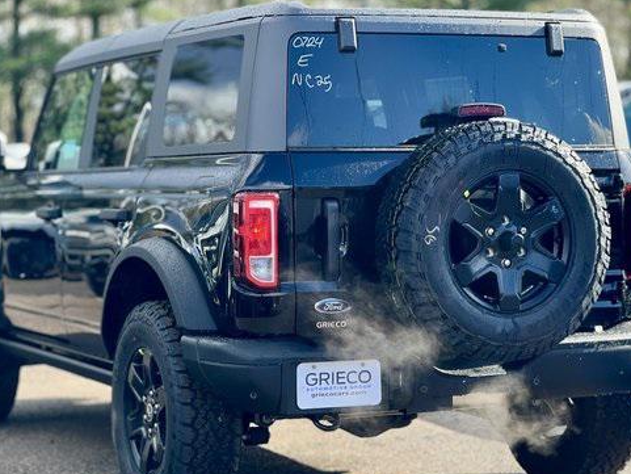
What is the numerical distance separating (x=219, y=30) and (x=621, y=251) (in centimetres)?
175

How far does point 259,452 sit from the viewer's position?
23.8ft

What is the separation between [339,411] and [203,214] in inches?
34.2

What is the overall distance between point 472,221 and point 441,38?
835 mm

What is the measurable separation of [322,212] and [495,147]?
636mm

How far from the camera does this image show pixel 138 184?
6.15 meters

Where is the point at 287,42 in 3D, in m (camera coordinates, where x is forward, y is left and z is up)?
(5.35, 0.10, 0.69)

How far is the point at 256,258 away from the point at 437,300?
0.64 m

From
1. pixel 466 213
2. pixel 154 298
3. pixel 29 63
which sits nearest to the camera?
pixel 466 213

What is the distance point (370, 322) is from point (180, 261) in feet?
2.54

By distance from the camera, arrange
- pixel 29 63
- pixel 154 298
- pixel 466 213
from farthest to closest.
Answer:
pixel 29 63, pixel 154 298, pixel 466 213

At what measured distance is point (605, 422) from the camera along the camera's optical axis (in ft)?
19.9

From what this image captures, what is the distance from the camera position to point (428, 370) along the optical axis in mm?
5174

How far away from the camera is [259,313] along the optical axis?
16.9 feet

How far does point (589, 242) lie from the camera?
5213 millimetres

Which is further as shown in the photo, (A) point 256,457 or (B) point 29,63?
(B) point 29,63

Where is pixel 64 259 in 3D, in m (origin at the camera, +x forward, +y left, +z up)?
(6.81, 1.14, -0.10)

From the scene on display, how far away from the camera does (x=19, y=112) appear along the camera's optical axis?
47237 millimetres

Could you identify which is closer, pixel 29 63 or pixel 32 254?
pixel 32 254

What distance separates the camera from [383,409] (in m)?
5.20

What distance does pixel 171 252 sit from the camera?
5557mm

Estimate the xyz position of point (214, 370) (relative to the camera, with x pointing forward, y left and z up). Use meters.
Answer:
(5.19, 0.35, -0.46)
